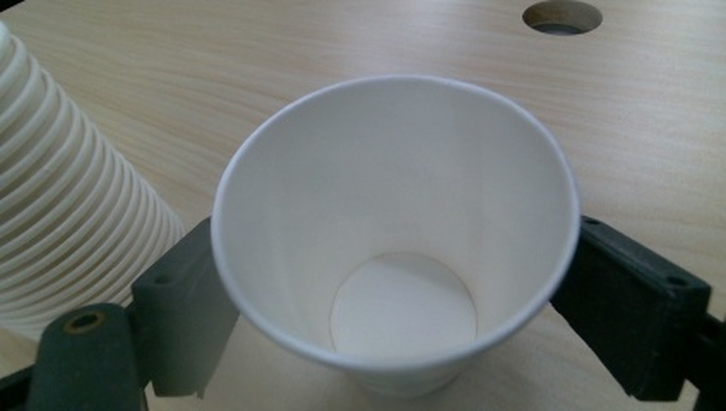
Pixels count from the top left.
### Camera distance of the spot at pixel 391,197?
Roughly 11.5 cm.

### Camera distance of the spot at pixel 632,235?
Roughly 14.9 cm.

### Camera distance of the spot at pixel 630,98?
Roughly 19.7 cm.

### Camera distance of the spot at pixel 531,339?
Roughly 12.9 cm.

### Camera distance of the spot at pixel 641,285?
Roughly 6.6 cm.

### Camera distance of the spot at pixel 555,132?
Roughly 18.9 cm.

